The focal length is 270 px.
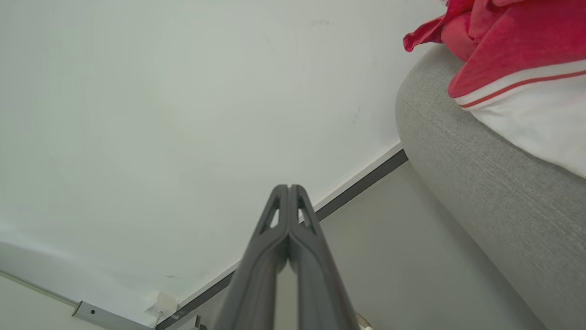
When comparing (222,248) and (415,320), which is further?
(222,248)

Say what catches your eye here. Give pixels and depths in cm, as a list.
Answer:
- clothing (533, 29): 17.5 cm
- seat (489, 188): 22.9 cm

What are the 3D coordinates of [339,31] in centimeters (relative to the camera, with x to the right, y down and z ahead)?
(9.7, -28.1, 57.0)

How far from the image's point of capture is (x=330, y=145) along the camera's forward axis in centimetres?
70.9

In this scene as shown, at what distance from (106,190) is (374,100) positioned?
0.758 m

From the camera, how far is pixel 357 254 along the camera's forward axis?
2.207 feet

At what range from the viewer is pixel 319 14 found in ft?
1.807

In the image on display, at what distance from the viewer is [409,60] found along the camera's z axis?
61.1 centimetres

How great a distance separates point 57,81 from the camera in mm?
578

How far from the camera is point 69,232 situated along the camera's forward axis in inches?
31.38

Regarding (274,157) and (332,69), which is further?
(274,157)

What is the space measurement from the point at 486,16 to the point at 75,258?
3.868ft

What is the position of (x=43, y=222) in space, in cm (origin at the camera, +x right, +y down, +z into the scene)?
(-75.6, 17.4, 77.0)

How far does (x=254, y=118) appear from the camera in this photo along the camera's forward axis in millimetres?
654

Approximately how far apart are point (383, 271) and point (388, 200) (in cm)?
19.4

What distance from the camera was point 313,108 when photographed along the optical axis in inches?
25.67

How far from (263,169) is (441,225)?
17.75 inches

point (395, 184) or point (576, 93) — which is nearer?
point (576, 93)
